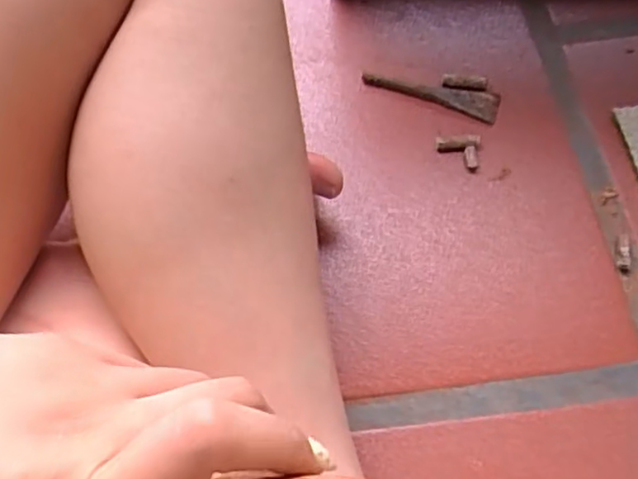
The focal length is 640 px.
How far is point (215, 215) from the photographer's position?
28.4 cm

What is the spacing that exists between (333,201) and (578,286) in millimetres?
166

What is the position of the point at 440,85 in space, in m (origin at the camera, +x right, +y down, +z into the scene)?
(0.091, -0.115, 0.481)

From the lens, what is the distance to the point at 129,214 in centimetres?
28.4

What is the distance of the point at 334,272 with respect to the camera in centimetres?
41.2

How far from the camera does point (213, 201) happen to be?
28.3 centimetres

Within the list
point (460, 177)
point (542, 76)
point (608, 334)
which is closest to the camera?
point (608, 334)

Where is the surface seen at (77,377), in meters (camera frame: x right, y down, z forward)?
(-0.068, 0.039, 0.181)

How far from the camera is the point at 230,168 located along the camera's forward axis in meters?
0.29

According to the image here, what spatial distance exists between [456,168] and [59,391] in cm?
33.1

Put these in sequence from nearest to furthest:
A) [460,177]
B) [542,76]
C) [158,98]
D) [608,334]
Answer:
[158,98]
[608,334]
[460,177]
[542,76]

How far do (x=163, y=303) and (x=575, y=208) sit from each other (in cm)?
29.0

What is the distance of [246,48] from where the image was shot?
29.2 centimetres

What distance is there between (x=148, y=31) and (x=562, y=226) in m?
0.29

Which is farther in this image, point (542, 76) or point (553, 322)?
point (542, 76)

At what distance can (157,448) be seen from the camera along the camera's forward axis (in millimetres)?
156

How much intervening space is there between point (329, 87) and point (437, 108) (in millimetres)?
81

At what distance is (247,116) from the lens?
0.29 metres

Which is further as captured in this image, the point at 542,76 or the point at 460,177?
the point at 542,76

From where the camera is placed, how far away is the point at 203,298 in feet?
0.94

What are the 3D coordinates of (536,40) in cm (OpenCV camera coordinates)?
(17.2, -15.7, 51.0)

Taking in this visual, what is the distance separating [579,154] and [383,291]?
0.588ft

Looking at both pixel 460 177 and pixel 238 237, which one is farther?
pixel 460 177
